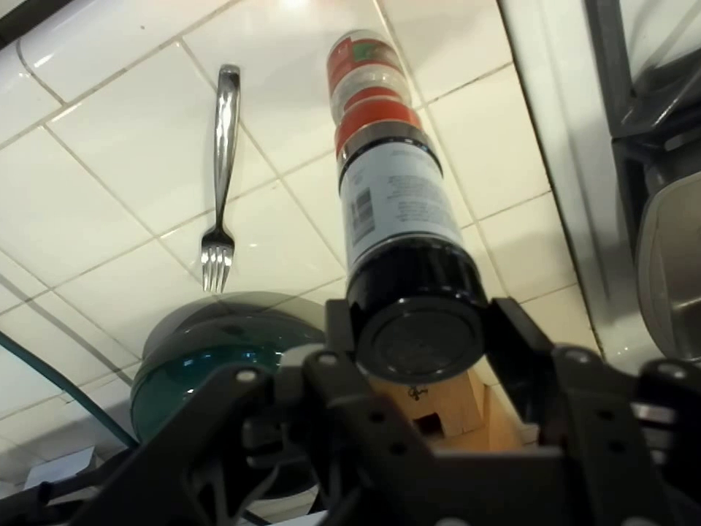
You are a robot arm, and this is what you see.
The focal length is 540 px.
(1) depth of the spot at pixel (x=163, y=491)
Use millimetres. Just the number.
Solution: 84
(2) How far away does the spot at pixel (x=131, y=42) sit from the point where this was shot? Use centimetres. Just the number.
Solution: 30.9
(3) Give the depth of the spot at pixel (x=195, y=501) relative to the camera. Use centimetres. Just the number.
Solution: 8.5
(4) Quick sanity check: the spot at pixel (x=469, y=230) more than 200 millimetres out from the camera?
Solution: Yes.
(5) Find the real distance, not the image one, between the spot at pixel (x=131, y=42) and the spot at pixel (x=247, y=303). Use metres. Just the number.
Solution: 0.227
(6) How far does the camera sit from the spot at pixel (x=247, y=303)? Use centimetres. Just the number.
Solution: 46.0
